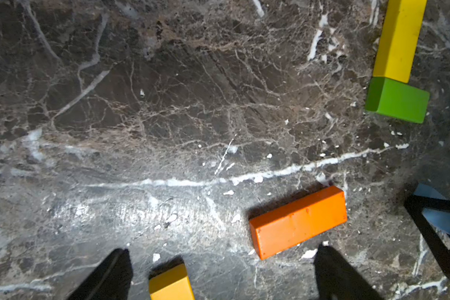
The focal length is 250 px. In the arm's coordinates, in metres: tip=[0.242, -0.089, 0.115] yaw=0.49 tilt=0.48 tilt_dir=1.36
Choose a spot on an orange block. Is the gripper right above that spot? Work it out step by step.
Orange block: at (313, 214)
Where the gripper would land: (177, 173)
Gap right in the picture ≈ 0.113 m
Gap up in the picture ≈ -0.042 m
Picture right, in the arm's axes = (cos(yaw), sin(yaw)) = (cos(0.49), sin(0.49)) = (0.882, 0.471)
Picture up, in the arm's axes = (-sin(yaw), cos(yaw)) = (-0.471, 0.882)
Move = gap right × picture right + gap up × picture up = 0.113 × (0.882, 0.471) + (-0.042) × (-0.471, 0.882) = (0.119, 0.016) m
Goal = tip + move = (0.242, -0.089) + (0.119, 0.016) = (0.361, -0.073) m
Distance to move = √(0.119² + 0.016²) = 0.120 m
Lined up (within 0.02 m)? 0.120 ≥ 0.02, so no
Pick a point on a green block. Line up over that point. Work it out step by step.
Green block: at (395, 99)
Where the gripper would land: (177, 173)
Gap right in the picture ≈ 0.194 m
Gap up in the picture ≈ 0.049 m
Picture right, in the arm's axes = (cos(yaw), sin(yaw)) = (cos(0.49), sin(0.49)) = (0.882, 0.471)
Picture up, in the arm's axes = (-sin(yaw), cos(yaw)) = (-0.471, 0.882)
Move = gap right × picture right + gap up × picture up = 0.194 × (0.882, 0.471) + 0.049 × (-0.471, 0.882) = (0.148, 0.135) m
Goal = tip + move = (0.242, -0.089) + (0.148, 0.135) = (0.390, 0.046) m
Distance to move = √(0.148² + 0.135²) = 0.200 m
Lined up already (within 0.02 m)? 0.200 ≥ 0.02, so no
